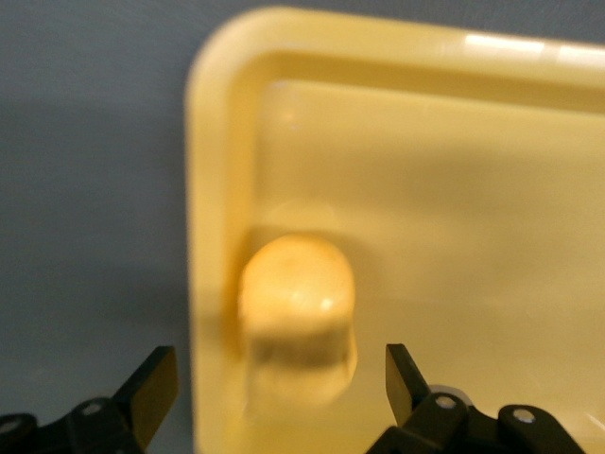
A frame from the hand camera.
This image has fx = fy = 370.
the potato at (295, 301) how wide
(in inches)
2.1 in

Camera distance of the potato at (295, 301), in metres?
0.163 m

